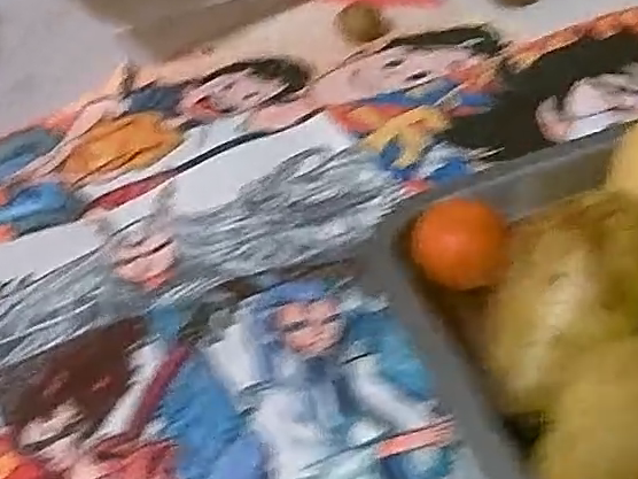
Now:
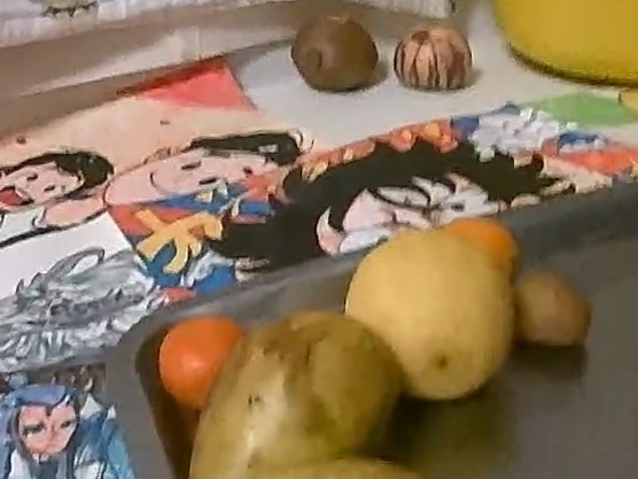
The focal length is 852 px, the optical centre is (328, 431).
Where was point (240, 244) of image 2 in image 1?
[468, 134]
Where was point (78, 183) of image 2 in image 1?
[279, 88]
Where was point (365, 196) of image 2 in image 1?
[582, 84]
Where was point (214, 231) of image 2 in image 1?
[438, 123]
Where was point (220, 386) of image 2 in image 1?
[512, 267]
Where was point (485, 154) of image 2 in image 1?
out of view
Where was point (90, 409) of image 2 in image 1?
[351, 303]
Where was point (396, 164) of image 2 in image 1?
[602, 52]
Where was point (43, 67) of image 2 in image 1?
out of view
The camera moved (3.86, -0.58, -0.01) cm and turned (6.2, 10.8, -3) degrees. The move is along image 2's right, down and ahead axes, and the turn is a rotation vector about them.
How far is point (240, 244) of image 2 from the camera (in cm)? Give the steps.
Same point in image 1: (468, 134)
Lens distortion: too large to triangulate
Estimated depth ≈ 39.0 cm
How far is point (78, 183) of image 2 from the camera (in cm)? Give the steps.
Same point in image 1: (279, 88)
Lens distortion: too large to triangulate
Estimated depth ≈ 46.8 cm
